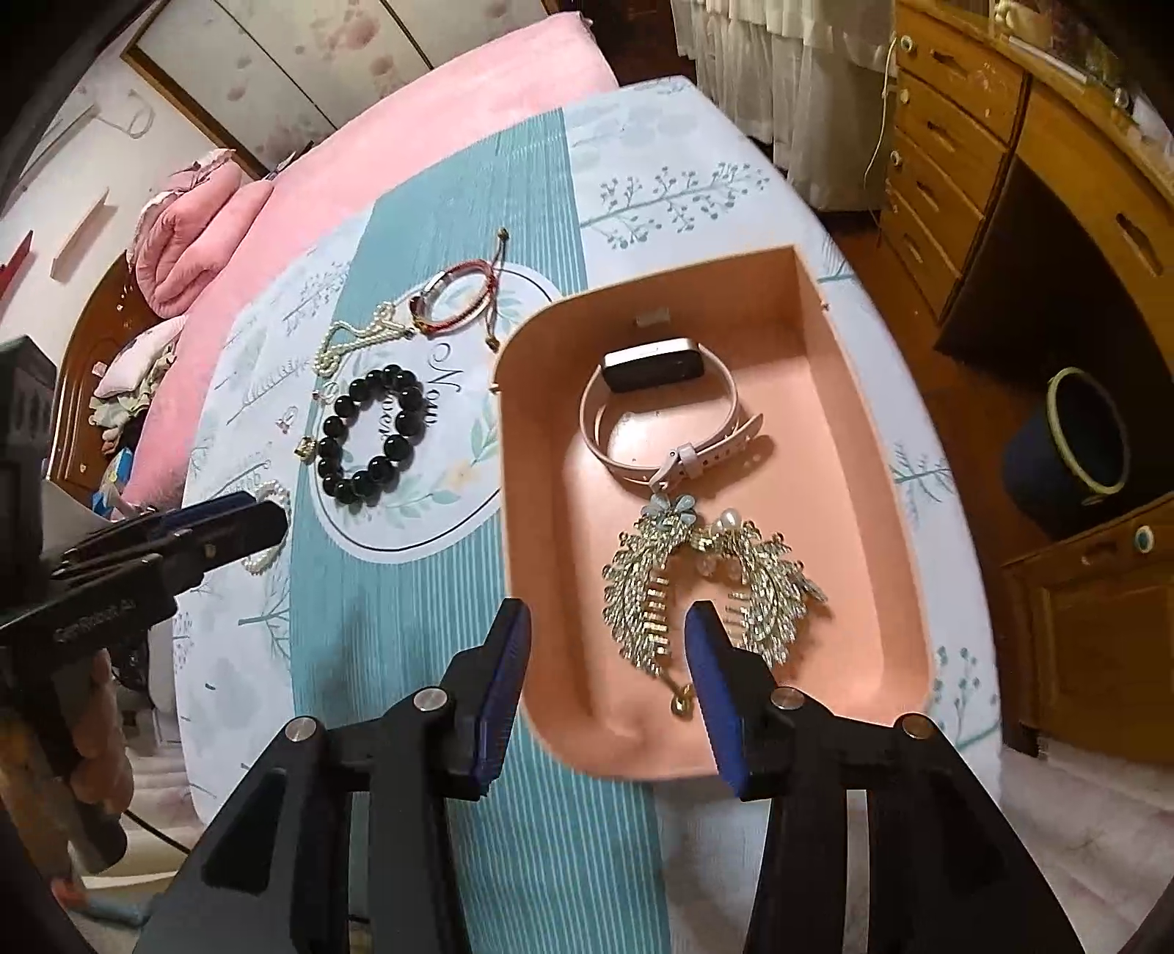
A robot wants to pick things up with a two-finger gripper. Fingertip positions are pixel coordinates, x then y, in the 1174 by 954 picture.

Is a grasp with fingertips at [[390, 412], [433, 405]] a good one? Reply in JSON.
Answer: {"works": true}

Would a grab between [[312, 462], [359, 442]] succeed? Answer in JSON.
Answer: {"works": true}

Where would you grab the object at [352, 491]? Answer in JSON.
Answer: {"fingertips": [[330, 515], [356, 461]]}

